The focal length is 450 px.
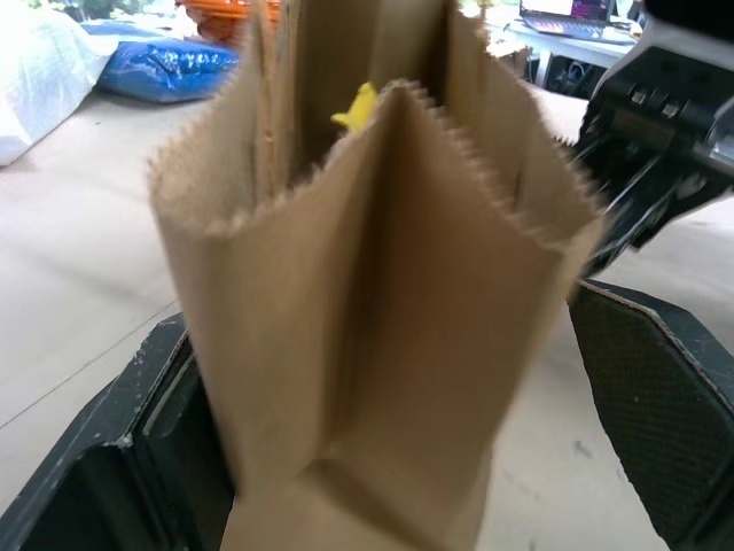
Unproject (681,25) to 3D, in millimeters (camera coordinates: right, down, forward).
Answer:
(102, -82, 145)

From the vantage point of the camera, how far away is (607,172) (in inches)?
6.11

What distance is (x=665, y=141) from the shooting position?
136 mm

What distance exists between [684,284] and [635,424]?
0.274 metres

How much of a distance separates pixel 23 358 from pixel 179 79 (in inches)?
12.74

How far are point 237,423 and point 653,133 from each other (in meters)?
0.145

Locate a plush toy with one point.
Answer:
(358, 106)

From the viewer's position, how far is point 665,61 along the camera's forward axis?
0.476ft

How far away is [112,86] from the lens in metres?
0.424

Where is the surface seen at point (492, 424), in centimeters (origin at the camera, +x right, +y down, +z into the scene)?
(1.9, 2.2, 6.9)

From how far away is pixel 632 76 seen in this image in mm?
144

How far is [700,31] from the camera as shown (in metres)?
0.143

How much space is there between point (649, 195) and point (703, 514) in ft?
0.358

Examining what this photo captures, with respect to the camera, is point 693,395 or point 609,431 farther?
point 609,431

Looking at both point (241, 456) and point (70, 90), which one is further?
point (70, 90)

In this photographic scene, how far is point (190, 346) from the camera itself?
65 mm

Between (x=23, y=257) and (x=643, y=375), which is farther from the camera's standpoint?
(x=23, y=257)

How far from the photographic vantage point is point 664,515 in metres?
0.066
